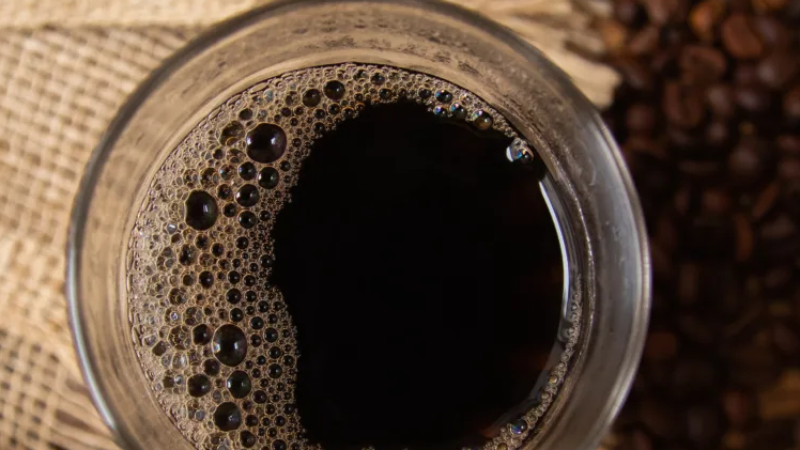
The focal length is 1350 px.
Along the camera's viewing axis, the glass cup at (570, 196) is 20.1 centimetres out.
